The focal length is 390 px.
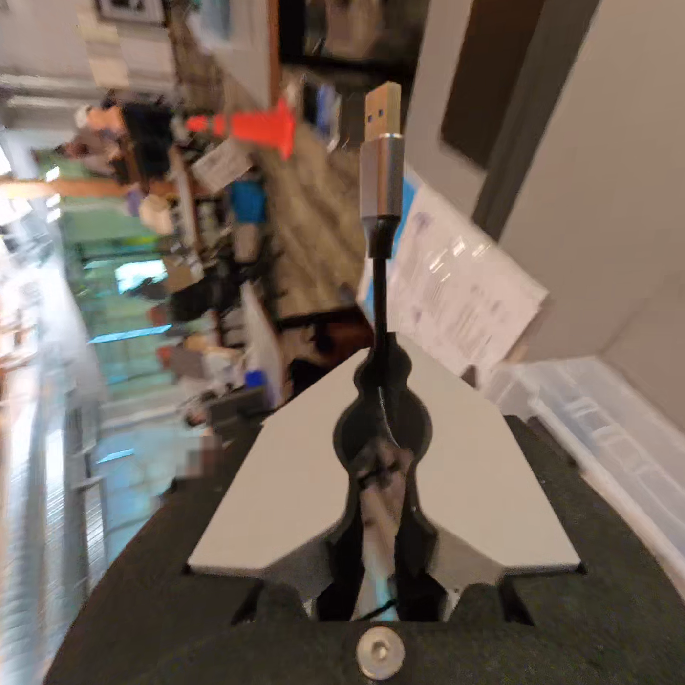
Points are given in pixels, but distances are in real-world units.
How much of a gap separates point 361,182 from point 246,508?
9.8cm

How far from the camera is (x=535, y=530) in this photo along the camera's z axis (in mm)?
63

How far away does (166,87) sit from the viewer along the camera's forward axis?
5.364m

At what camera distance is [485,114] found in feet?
1.198

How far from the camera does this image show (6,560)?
3.786m

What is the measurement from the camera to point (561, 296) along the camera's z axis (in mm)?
317

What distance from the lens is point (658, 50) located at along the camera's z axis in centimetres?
23.7

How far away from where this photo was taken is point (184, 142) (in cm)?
531.4

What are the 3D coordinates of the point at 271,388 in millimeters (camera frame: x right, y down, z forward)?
(-425, 308, 2509)

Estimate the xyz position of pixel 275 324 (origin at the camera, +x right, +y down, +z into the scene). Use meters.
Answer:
(-0.386, -0.088, 2.461)

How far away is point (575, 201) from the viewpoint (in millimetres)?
297

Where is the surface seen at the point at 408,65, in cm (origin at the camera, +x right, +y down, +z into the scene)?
(30.0, -116.9, 182.2)

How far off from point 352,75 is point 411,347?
6.447ft

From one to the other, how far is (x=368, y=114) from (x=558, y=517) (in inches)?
4.77

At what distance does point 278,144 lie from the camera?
3280 mm
